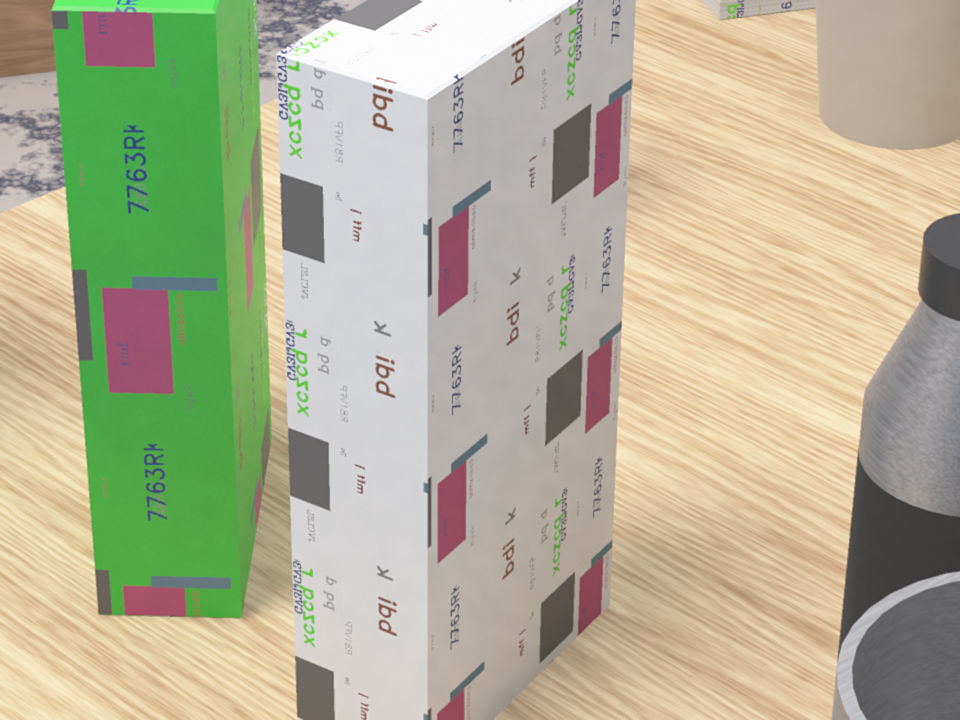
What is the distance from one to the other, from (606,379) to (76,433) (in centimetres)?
19.1

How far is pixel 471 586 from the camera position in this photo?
0.663 meters

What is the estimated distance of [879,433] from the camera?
0.631 m

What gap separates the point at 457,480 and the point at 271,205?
0.310 metres

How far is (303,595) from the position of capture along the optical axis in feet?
2.196

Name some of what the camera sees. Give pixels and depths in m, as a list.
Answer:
- box [168,294]: 0.680 m

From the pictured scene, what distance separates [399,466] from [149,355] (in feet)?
0.299

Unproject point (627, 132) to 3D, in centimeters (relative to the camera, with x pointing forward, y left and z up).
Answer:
(66.3, -3.6, 5.5)

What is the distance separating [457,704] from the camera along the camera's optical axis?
2.218 ft

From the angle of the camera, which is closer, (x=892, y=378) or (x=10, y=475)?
(x=892, y=378)

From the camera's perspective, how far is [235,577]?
725 mm

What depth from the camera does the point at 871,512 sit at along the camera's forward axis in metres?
0.643

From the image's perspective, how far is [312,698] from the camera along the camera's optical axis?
2.246 feet

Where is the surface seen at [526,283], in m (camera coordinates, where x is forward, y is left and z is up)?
(0.641, -0.011, 0.018)

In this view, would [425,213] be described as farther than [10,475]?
No

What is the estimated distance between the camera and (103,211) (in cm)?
66.9

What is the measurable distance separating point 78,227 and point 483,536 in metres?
0.125
